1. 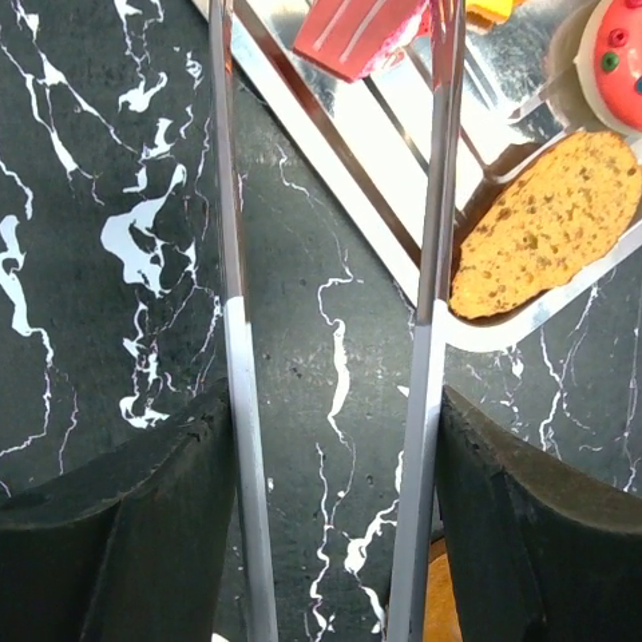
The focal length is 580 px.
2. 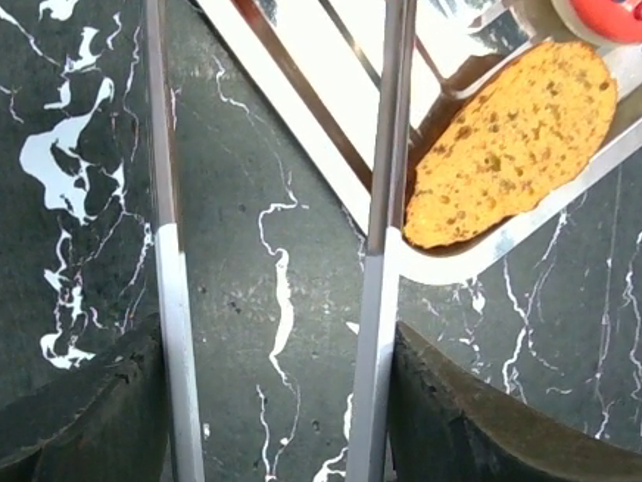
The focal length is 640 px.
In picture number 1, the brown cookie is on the right.
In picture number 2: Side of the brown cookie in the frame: right.
